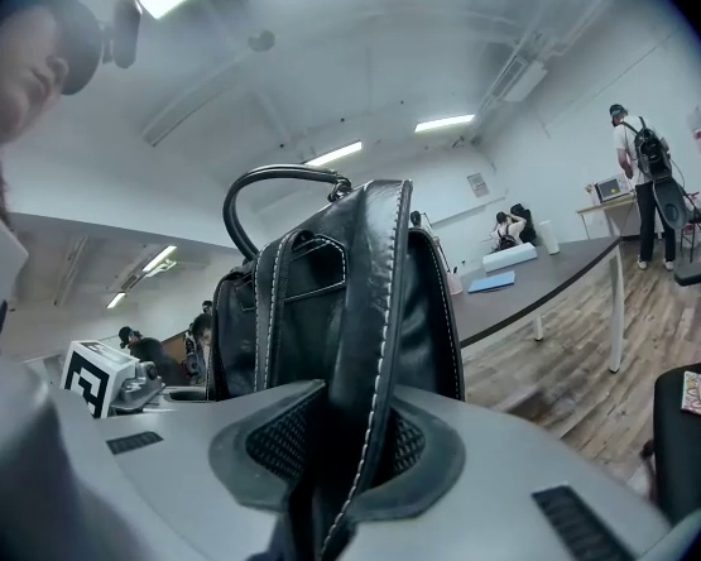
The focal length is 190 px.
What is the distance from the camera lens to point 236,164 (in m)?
2.50

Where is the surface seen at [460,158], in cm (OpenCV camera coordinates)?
(258.3, -286.0, 370.5)

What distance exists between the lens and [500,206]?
3.72 m

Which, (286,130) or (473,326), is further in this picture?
(286,130)

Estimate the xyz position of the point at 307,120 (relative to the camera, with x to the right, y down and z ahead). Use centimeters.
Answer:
(-61.1, -235.0, 228.9)

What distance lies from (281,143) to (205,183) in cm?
131.9

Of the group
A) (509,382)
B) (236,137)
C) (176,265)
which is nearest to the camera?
(509,382)

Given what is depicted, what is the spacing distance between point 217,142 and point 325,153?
152.8 cm

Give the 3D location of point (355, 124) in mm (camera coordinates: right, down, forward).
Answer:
(99, -2580, 2652)

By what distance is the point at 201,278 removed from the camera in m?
3.87

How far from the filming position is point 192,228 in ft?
6.18

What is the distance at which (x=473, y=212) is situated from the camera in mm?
3773

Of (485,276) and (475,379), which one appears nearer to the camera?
(485,276)

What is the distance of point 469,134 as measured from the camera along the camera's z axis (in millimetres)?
3360

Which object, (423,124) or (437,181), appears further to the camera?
(437,181)

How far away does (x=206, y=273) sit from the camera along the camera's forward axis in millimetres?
3874

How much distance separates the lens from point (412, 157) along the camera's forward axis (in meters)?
3.77

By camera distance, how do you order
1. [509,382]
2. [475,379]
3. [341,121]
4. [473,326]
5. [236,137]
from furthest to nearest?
[341,121] → [236,137] → [475,379] → [509,382] → [473,326]

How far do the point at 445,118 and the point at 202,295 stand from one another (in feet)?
19.75

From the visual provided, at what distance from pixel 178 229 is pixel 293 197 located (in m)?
2.65

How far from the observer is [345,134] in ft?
9.21

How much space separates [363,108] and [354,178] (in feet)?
5.16

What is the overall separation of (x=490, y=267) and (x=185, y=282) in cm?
570.7
